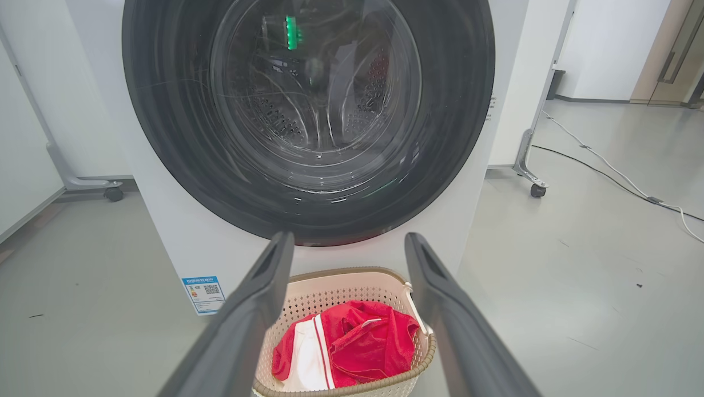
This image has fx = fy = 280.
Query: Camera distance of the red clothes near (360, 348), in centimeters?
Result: 44.7 cm
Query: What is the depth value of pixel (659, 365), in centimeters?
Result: 51.1 cm
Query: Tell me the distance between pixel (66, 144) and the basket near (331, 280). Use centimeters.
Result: 108.9 cm
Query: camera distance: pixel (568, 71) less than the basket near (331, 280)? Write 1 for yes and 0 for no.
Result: 0
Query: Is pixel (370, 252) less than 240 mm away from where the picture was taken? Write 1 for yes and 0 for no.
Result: 0
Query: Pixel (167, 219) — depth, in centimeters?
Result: 45.5 cm
